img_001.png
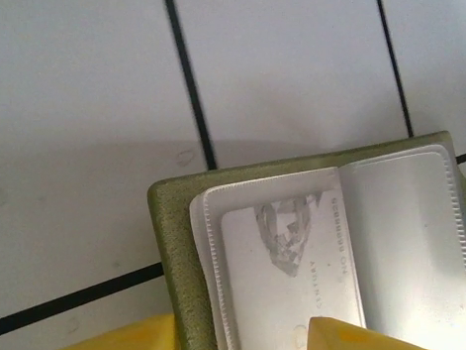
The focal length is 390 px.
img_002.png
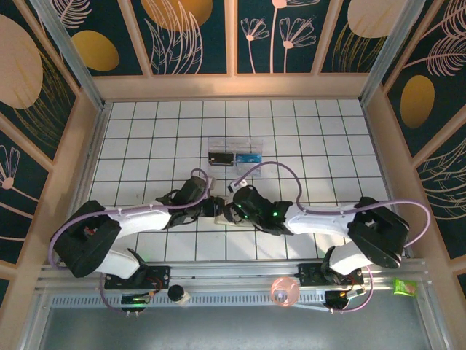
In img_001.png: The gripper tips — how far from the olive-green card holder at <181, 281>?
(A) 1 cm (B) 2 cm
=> (B) 2 cm
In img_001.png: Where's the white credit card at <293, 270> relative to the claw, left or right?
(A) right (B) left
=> (A) right
